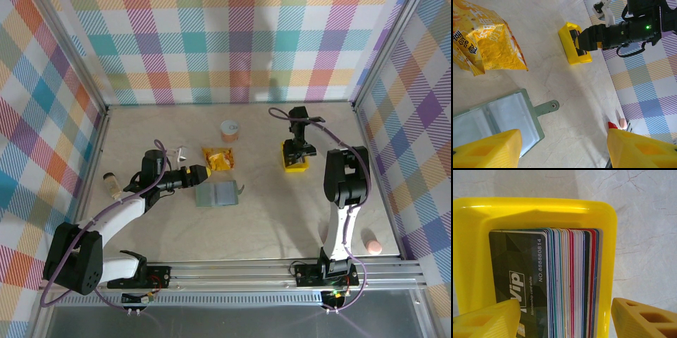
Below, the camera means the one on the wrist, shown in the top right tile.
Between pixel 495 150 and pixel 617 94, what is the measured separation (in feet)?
2.533

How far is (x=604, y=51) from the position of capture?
2.497ft

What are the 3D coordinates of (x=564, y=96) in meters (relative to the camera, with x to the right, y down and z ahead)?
(0.003, 0.032, 0.359)

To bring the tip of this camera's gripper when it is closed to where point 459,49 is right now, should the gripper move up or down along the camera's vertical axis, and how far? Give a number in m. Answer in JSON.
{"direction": "up", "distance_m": 0.072}

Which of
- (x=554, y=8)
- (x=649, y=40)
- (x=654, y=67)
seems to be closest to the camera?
(x=649, y=40)

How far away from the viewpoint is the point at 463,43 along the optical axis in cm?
14.9

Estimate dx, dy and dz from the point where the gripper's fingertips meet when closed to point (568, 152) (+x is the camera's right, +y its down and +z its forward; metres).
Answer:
(0.011, 0.121, 0.219)

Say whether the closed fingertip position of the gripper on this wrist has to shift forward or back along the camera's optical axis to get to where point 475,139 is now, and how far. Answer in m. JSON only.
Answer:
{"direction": "forward", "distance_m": 0.083}

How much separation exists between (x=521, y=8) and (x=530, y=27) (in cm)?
5.0

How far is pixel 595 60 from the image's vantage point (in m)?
0.605

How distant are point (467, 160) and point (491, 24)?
15.9 centimetres

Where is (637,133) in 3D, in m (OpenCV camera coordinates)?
(0.404, 0.266, 0.734)

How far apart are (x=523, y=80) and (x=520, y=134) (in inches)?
7.60

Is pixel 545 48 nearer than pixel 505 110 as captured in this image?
No

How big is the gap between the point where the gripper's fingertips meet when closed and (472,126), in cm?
14.7

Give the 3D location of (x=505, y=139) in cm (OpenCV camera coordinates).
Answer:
(-3.2, 3.0, 7.5)

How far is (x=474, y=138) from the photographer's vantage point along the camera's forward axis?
0.176 meters

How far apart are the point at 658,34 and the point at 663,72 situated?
16.81 inches

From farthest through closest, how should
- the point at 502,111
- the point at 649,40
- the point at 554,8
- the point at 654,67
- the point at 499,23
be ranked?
1. the point at 654,67
2. the point at 554,8
3. the point at 649,40
4. the point at 502,111
5. the point at 499,23

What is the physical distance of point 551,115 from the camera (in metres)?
0.305

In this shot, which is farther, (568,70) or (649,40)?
(568,70)

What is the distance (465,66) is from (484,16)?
65 mm

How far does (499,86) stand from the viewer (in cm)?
23.0

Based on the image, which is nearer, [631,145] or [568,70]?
[631,145]

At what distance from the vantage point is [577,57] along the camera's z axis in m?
0.402

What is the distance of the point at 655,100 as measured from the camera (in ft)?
2.178

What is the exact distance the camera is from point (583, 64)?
501 mm
